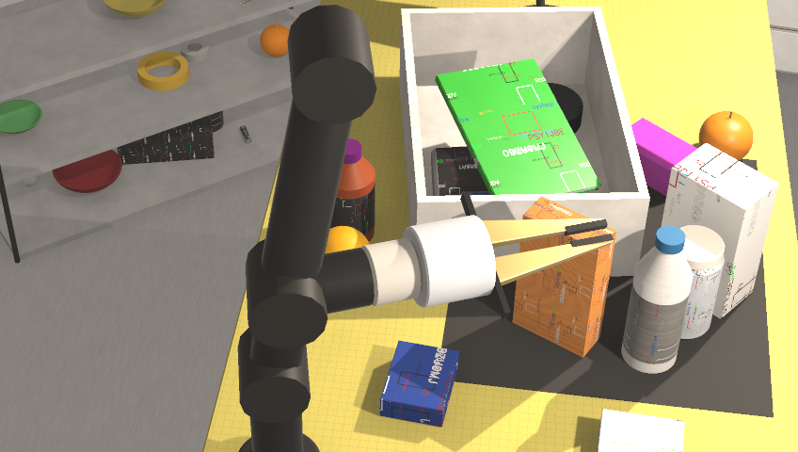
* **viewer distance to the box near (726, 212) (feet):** 5.3
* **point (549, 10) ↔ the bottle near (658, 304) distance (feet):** 1.7
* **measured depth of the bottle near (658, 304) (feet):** 5.2
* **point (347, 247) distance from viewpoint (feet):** 5.6
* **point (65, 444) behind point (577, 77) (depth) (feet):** 2.3
